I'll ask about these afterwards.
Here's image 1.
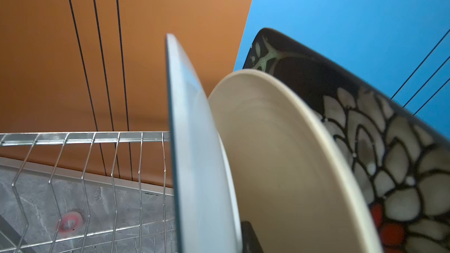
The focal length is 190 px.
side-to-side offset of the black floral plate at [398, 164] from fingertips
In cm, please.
7.0 to the right

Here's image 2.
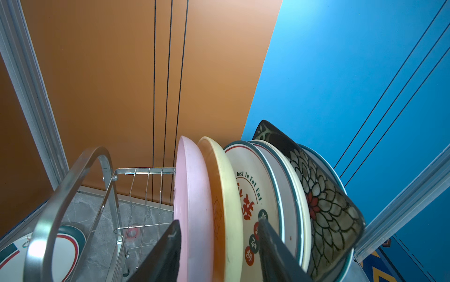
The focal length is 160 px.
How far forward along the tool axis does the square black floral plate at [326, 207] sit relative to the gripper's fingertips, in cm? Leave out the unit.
5.7

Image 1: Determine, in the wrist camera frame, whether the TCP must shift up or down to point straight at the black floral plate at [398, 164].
up

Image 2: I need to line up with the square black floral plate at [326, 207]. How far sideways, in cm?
11.8 to the right

